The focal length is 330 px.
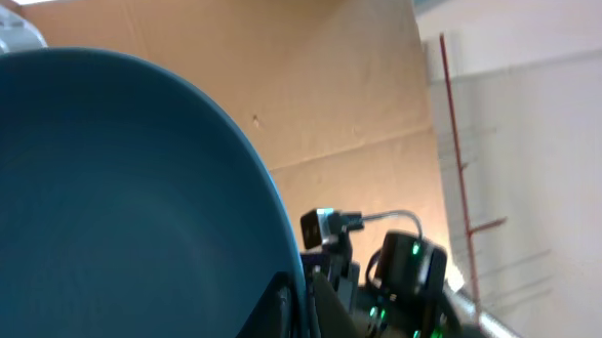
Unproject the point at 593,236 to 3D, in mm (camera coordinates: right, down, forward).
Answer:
(1903, 438, 2138)

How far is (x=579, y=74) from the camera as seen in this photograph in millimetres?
1834

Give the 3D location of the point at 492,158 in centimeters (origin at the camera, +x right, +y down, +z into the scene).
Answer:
(163.4, -9.2, 281.9)

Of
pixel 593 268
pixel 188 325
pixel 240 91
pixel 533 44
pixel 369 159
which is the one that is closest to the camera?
pixel 188 325

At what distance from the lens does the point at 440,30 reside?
2.716 meters

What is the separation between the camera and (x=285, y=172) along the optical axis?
29.27 inches

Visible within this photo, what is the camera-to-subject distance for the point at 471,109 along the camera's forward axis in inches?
112.51

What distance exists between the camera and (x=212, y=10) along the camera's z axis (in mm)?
665

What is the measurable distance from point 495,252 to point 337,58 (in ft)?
10.442

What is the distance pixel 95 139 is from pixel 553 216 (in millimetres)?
2994

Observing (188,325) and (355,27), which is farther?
(355,27)

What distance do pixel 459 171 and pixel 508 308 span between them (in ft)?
5.328

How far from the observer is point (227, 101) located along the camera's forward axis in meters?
0.697

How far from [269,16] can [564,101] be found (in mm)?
2106

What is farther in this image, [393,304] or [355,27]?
[355,27]

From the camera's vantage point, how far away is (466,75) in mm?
2719

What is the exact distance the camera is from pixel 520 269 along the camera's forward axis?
9.797 feet

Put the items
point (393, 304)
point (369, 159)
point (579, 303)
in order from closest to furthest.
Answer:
1. point (393, 304)
2. point (369, 159)
3. point (579, 303)

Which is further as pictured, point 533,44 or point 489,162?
point 489,162

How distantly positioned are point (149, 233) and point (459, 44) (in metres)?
2.939

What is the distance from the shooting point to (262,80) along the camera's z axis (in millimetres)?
703

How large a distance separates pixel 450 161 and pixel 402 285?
292.8 centimetres

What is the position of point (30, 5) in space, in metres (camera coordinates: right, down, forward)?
(-0.498, -0.301, 0.610)
